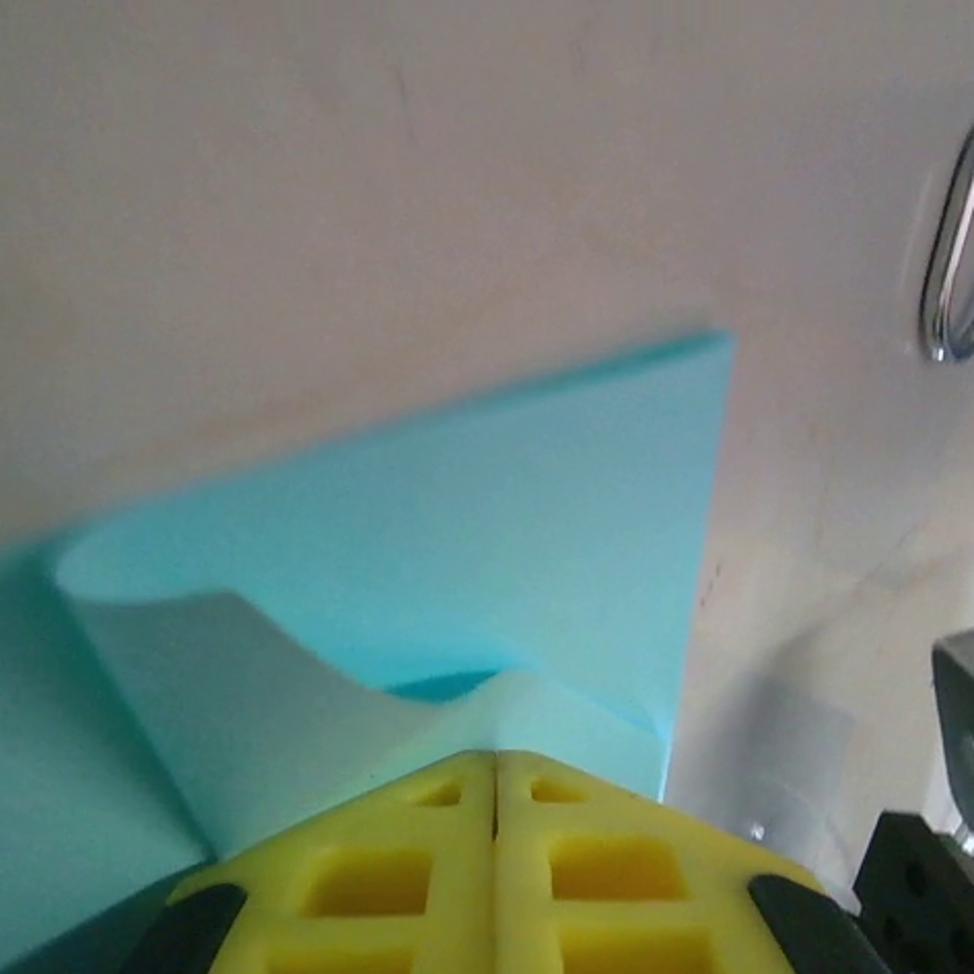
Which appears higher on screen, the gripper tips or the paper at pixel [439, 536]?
the paper at pixel [439, 536]

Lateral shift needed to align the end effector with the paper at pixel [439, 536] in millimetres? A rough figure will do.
left: 6 millimeters

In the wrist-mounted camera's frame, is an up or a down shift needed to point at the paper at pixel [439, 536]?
up

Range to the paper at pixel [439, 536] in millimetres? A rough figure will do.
77 millimeters

